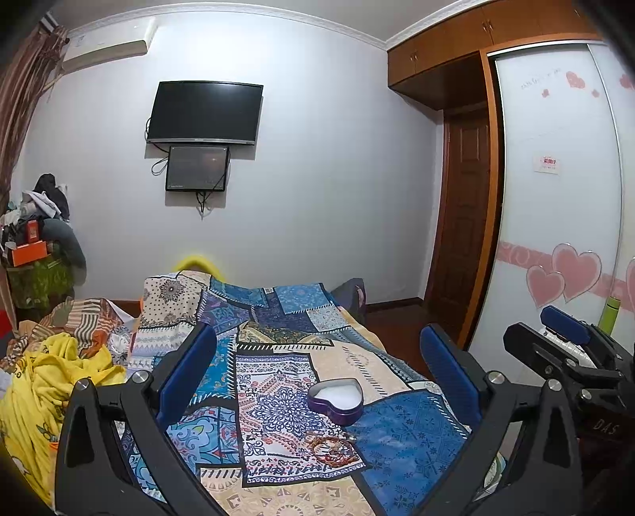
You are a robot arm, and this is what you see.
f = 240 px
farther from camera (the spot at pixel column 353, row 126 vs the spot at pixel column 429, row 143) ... The spot at pixel column 429, row 143.
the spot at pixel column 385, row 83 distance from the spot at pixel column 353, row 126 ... 0.61 m.
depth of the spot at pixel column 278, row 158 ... 1.56 m.
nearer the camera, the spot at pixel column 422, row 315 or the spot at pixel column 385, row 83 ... The spot at pixel column 385, row 83.
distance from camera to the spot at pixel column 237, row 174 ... 1.48 m.
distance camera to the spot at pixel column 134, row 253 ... 1.31 m.
